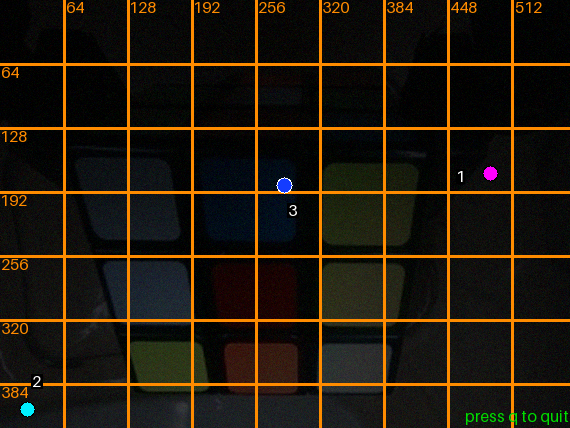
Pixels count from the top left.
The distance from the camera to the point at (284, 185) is 2.8 inches.
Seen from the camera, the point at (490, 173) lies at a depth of 6.7 inches.
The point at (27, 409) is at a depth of 7.6 inches.
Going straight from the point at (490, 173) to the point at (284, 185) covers 5.3 inches.
